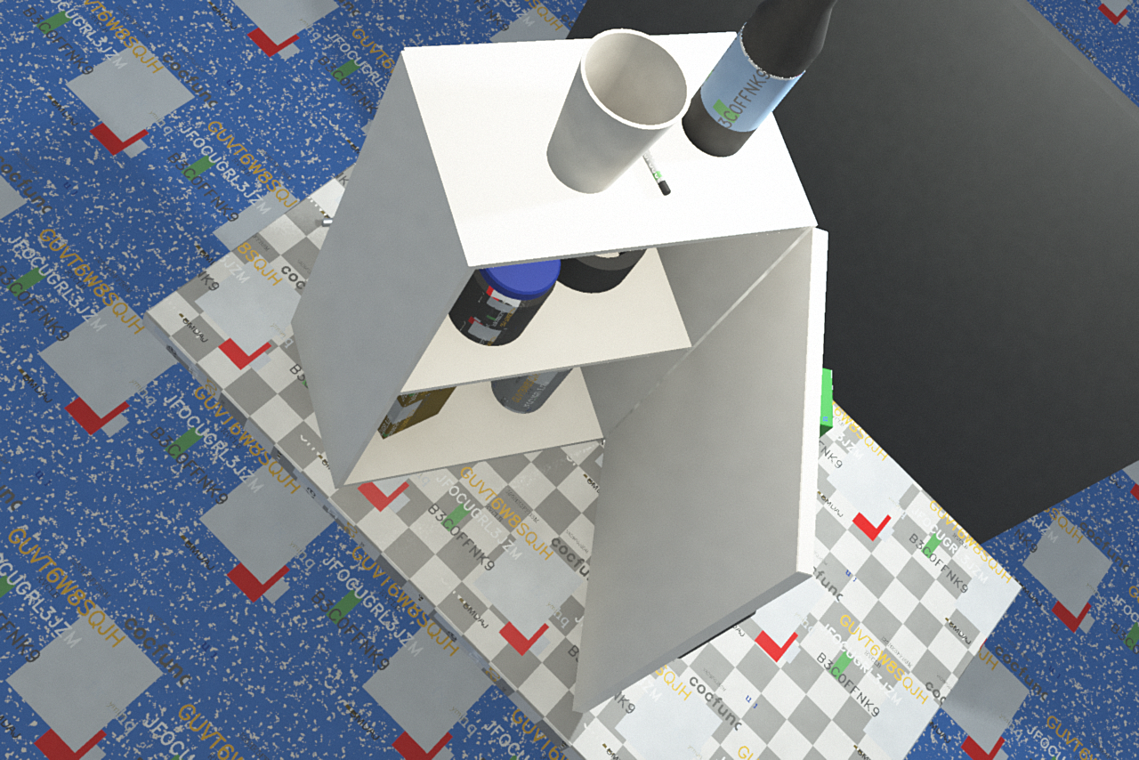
Is it the case that the point at [106, 156] lies farther from the camera than the cup near [628, 92]? Yes
What is the distance between the point at [723, 27] and the cup near [628, 92], measured point to point? Reply in plain English. Taking depth into account, the point at [723, 27] and the cup near [628, 92] are 0.76 m apart.
Given 1 m, is the point at [710, 316] nearer the camera than that? No
Tell me how far into the scene the point at [330, 610] sits, measured from the camera. Reply in plain English. In this image, the depth of the point at [330, 610] is roughly 2.34 m.
Estimate how far from the lens the point at [428, 424] is. Reply in plain English. The camera is separated from the point at [428, 424] by 1.56 m.
Kindly provide the distance between the point at [106, 156] and the point at [710, 316]. Reply in plain English. Taking depth into account, the point at [106, 156] and the point at [710, 316] are 1.53 m apart.
What distance is the point at [261, 216] from the camera at? Reply in plain English. Measured from the camera, the point at [261, 216] is 2.60 m away.
